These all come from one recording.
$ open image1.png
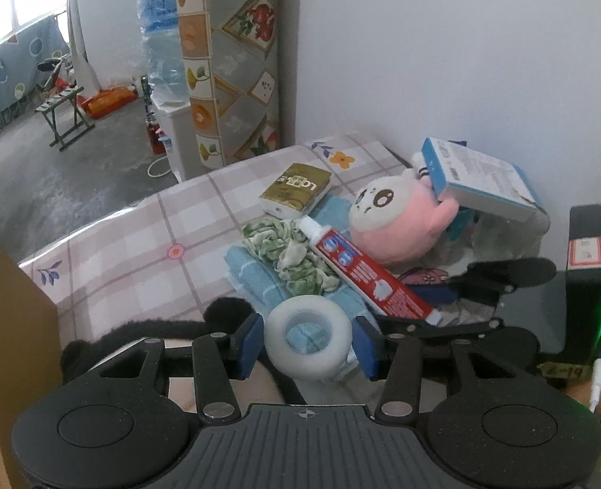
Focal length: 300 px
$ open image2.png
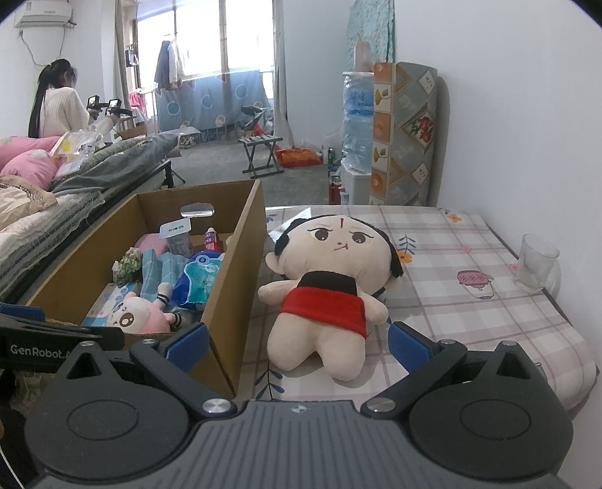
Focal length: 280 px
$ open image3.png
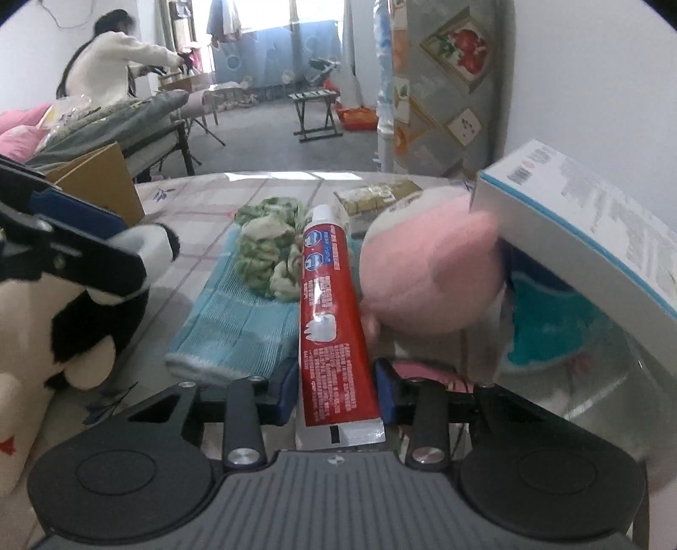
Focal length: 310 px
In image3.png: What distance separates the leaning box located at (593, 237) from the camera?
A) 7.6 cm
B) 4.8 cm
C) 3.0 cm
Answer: A
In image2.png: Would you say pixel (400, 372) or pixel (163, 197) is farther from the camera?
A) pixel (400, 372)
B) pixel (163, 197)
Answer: B
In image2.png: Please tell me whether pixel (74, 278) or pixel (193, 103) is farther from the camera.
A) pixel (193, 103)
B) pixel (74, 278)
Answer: A
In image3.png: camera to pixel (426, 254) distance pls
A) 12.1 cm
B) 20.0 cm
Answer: A
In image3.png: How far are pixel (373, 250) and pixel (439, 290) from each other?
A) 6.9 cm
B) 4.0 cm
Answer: B
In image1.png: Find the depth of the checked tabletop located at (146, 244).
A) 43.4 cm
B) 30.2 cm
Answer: B
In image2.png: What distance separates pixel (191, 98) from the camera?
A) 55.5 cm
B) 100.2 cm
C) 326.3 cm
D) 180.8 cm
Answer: C
